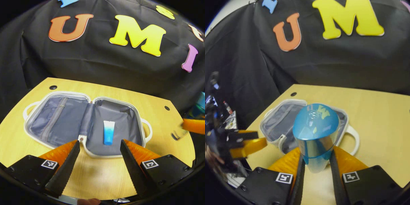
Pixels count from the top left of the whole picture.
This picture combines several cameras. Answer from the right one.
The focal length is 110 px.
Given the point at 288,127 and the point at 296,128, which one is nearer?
the point at 296,128

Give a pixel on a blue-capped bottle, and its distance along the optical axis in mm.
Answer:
[315, 139], 72 mm

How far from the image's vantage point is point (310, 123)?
8.0 centimetres

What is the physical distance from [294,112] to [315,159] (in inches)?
19.03

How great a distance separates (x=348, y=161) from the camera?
0.090 metres

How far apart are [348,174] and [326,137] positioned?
41 mm

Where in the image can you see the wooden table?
(387, 132)

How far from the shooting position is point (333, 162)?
0.092 meters

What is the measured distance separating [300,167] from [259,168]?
0.128 ft

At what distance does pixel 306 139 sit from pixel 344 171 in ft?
0.164

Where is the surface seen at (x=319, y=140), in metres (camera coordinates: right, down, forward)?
(0.008, 0.030, 0.073)

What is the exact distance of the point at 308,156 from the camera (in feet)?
0.298

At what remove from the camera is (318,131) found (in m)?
0.075

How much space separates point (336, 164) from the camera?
88 mm

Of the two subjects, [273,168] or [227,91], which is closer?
[273,168]

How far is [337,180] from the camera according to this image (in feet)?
0.209

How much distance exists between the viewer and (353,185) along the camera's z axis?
5.2 cm

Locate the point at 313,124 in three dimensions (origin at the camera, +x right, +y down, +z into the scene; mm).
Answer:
(4, 18, 78)

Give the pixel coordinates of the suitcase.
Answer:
(276, 122)

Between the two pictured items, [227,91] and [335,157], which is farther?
[227,91]
